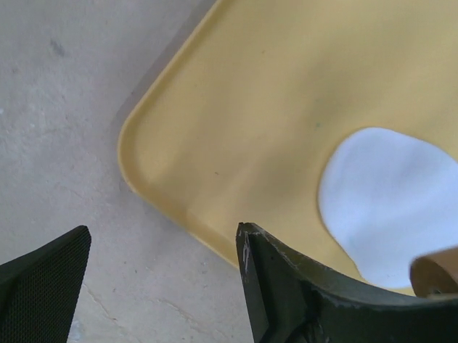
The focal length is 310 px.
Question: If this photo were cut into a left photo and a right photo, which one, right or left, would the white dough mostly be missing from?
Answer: left

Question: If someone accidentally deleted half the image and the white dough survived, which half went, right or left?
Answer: left

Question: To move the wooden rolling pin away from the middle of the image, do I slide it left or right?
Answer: right

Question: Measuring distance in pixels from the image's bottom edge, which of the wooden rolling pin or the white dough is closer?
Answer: the wooden rolling pin

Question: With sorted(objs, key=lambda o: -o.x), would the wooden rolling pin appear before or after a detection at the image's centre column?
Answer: before

